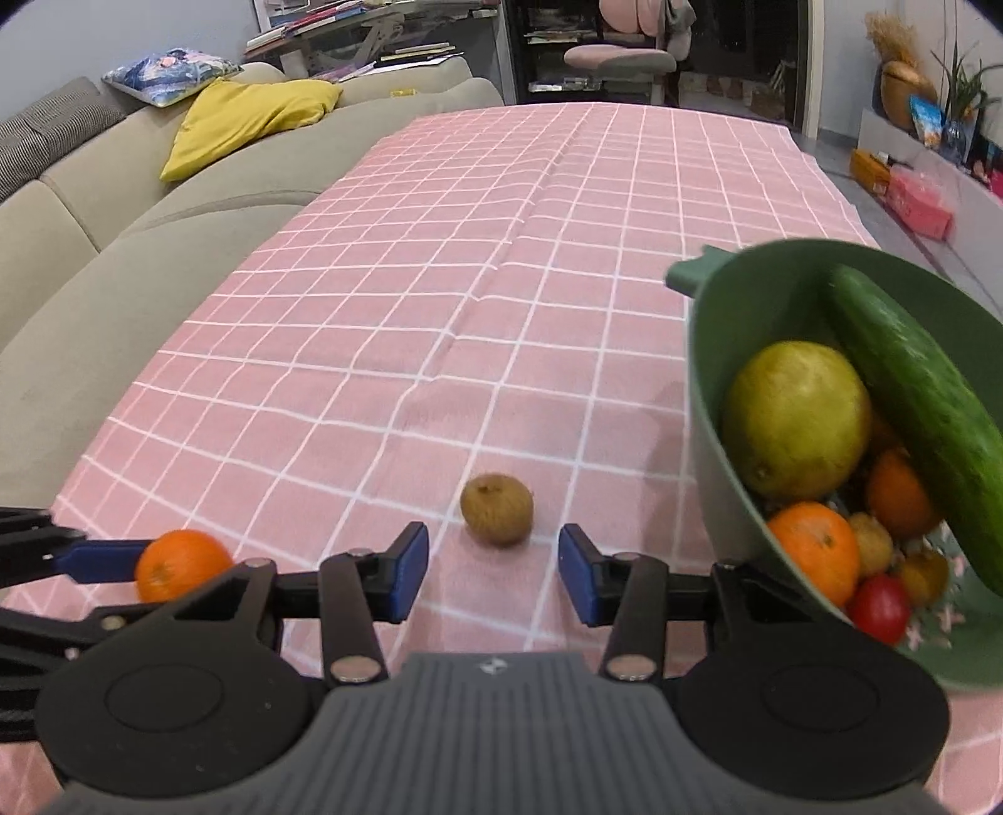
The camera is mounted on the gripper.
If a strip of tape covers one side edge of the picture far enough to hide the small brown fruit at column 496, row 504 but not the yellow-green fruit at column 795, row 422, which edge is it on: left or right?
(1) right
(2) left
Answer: 2
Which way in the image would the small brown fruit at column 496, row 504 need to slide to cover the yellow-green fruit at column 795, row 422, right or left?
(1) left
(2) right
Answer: 2
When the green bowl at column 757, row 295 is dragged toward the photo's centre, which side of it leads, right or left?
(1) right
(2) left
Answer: 2
